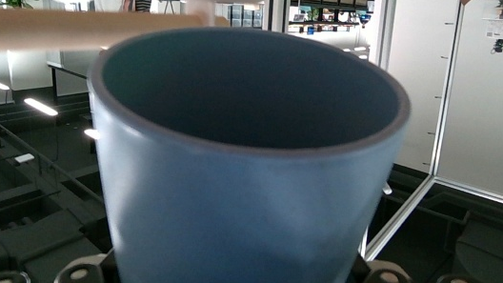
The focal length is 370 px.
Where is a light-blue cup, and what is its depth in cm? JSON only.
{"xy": [271, 200], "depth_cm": 7.4}
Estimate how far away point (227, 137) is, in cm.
14.3
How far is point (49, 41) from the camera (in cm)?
11.5
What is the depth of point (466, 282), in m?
0.10
